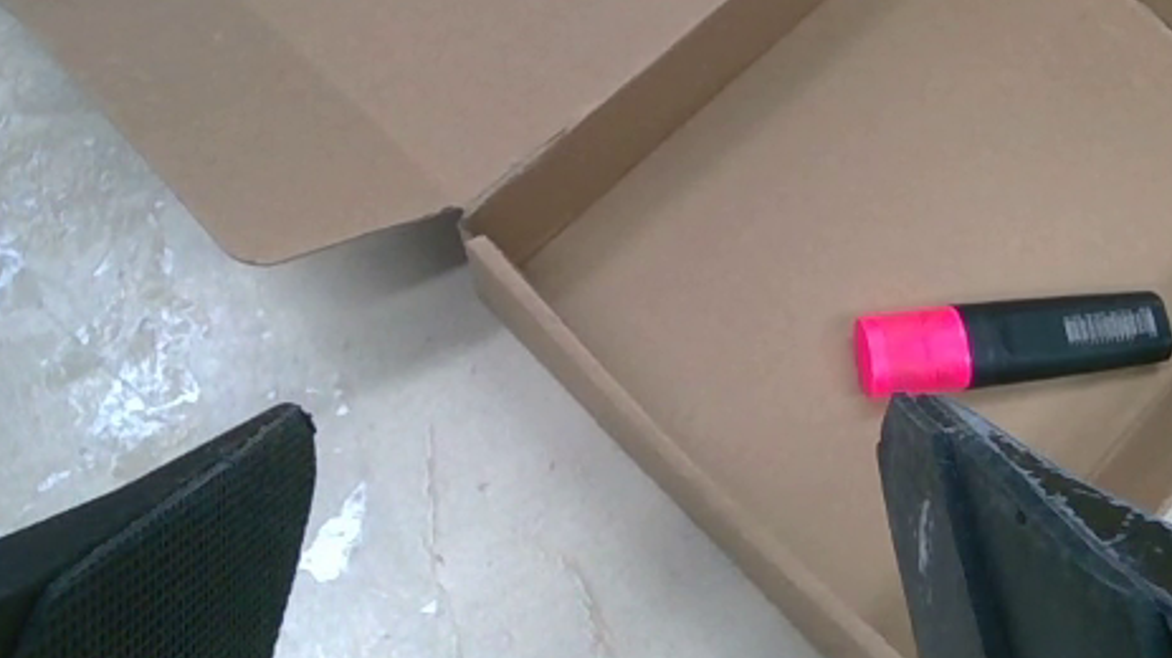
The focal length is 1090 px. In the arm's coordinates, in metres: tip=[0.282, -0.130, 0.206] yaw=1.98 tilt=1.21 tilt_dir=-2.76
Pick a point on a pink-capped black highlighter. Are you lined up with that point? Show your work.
Pink-capped black highlighter: at (1013, 342)
Going straight down, the gripper lands at: (582, 543)
Gap right in the image ≈ 0.133 m
Gap up in the image ≈ 0.061 m
Image right, in the arm's axes = (cos(yaw), sin(yaw)) = (cos(1.98), sin(1.98)) = (-0.398, 0.917)
Image up, in the arm's axes = (-sin(yaw), cos(yaw)) = (-0.917, -0.398)
Move = gap right * image right + gap up * image up = 0.133 * (-0.398, 0.917) + 0.061 * (-0.917, -0.398) = (-0.109, 0.098) m
Target = tip + move = (0.282, -0.130) + (-0.109, 0.098) = (0.173, -0.032) m
Distance to move = sqrt((-0.109)^2 + 0.098^2) = 0.147 m
Lined up (within 0.02 m)? 0.147 >= 0.02, so no
